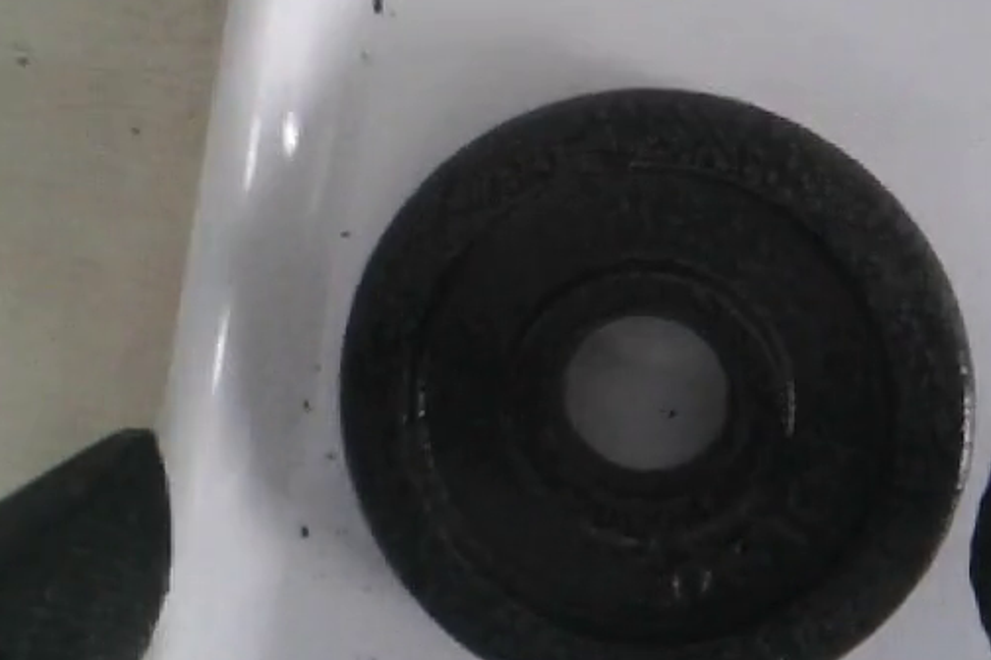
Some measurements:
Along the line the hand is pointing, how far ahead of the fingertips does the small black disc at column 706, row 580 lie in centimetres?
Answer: around 1.0cm
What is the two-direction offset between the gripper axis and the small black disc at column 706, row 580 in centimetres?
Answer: 1.7cm to the right and 2.0cm down
